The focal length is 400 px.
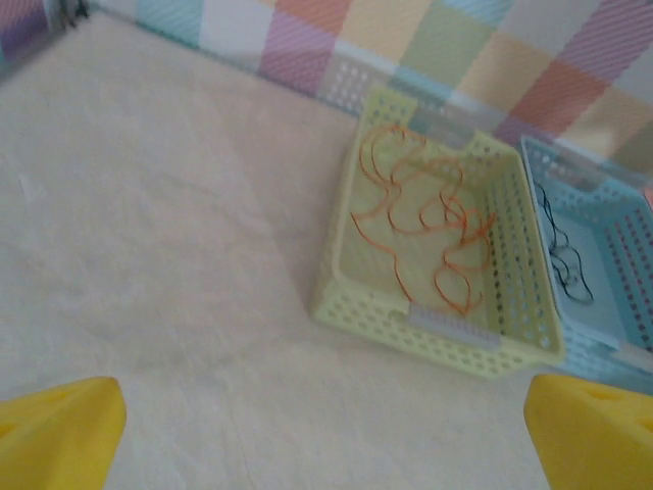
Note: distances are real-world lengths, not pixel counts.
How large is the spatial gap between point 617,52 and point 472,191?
23.3 centimetres

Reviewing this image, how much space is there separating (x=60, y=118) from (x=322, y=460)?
1.280 feet

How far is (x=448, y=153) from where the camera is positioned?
1.678 ft

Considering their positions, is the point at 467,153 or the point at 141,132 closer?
the point at 141,132

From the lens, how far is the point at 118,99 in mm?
427

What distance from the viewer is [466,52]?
1.675 ft

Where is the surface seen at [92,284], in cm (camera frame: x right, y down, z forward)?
(-17.6, 2.9, 30.6)

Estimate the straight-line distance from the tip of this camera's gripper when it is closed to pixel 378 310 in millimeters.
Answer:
229

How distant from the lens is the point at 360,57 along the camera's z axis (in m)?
0.533

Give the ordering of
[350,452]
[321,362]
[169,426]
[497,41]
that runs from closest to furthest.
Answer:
1. [169,426]
2. [350,452]
3. [321,362]
4. [497,41]

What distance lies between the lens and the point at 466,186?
0.540m

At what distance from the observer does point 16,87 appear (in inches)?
15.32

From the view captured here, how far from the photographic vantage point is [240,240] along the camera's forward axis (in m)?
0.377

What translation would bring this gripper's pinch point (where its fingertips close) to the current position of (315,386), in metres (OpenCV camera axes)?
(-0.005, 0.077, 0.229)

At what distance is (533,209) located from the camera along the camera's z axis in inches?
16.89

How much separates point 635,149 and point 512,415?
0.460 meters

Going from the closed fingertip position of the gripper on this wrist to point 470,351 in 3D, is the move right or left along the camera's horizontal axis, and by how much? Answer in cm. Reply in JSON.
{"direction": "right", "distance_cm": 12.7}

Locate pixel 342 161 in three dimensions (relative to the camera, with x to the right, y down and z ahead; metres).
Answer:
(0.027, -0.105, 0.497)

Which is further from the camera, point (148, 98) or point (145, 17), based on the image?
point (145, 17)

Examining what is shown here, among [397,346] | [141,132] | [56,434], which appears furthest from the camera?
[141,132]

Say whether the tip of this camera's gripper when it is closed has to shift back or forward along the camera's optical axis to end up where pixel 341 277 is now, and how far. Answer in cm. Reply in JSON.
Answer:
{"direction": "forward", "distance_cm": 19.6}

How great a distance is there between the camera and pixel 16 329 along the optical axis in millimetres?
271

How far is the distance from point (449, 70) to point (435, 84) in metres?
0.025

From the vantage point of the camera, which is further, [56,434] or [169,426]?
[169,426]

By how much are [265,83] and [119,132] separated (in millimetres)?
215

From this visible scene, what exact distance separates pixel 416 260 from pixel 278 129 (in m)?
0.229

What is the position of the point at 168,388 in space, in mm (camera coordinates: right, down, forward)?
(-108, 101, 283)
